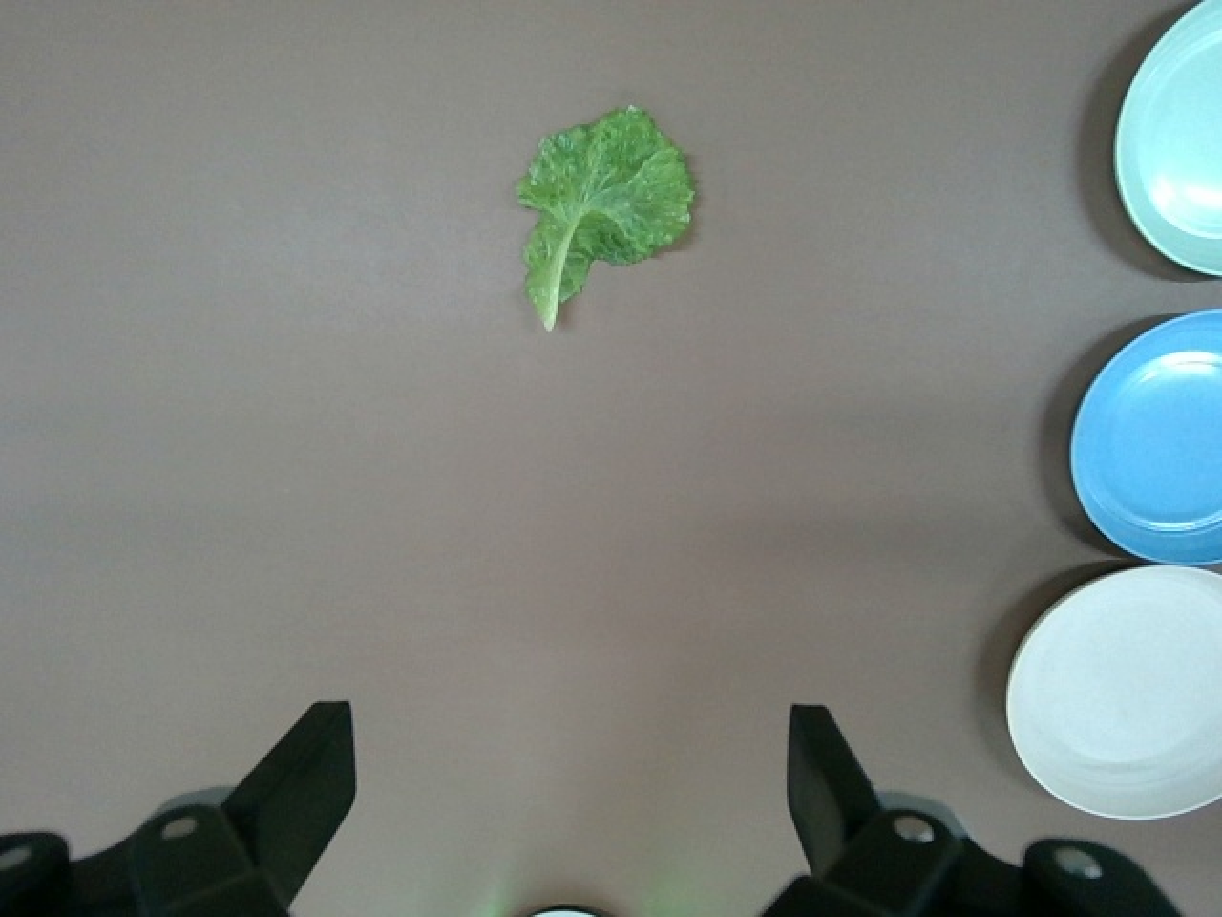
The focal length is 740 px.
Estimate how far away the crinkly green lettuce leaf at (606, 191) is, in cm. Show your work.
True span ≈ 13.8 cm
Opposite edges: (524, 250), (673, 144)
Span in the image = √((673 − 524)² + (250 − 144)²) = 183 px
Distance = focal length × true span / span in the image = 740 × 13.8 / 183 = 55.8 cm
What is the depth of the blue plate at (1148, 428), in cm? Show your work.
True span ≈ 17.9 cm
Opposite edges: (1146, 333), (1146, 558)
Span in the image = 558 − 333 = 225 px
Distance = focal length × true span / span in the image = 740 × 17.9 / 225 = 58.9 cm
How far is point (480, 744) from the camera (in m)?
0.665
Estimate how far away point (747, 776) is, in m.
0.659
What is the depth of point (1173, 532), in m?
0.587
